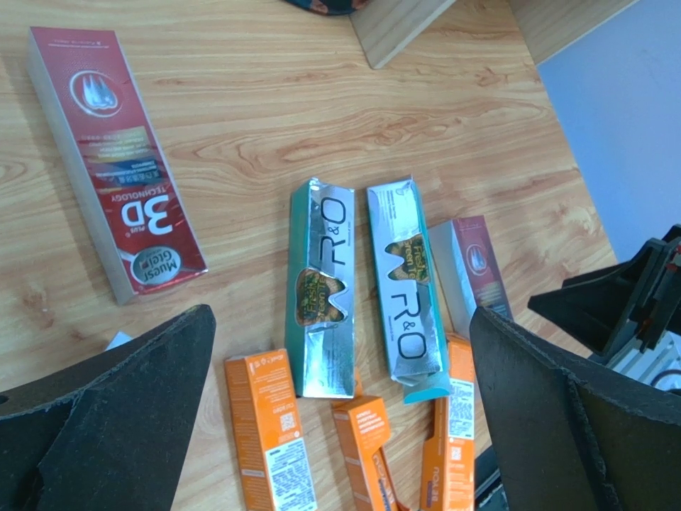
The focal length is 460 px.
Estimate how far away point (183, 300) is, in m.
0.36
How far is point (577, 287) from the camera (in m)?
0.39
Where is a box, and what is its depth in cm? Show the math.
Pixel: (114, 162)
Endpoints: (64, 29), (163, 290)
Size in pixels = √((163 − 64)² + (290 − 29)²) = 279 px
True size ≈ 19.7 cm
Depth = focal length × true size / size in pixels = 460 × 19.7 / 279 = 32.5 cm
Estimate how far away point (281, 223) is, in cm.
42.5
